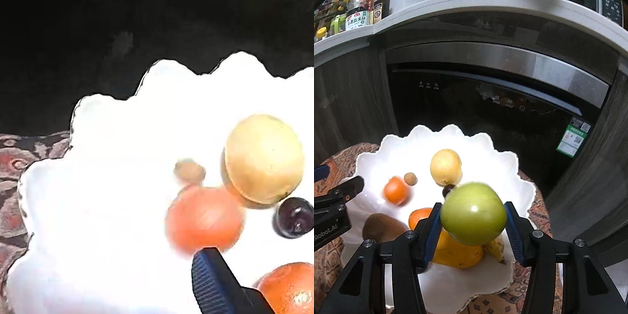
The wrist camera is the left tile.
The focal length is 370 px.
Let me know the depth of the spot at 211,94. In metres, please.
0.261 metres

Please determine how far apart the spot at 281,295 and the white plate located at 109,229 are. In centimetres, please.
10.4 centimetres

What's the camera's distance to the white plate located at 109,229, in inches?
8.3 inches

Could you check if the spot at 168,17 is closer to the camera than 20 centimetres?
no

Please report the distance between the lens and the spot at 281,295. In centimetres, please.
17.3 centimetres

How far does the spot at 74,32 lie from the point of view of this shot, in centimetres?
39.5 centimetres

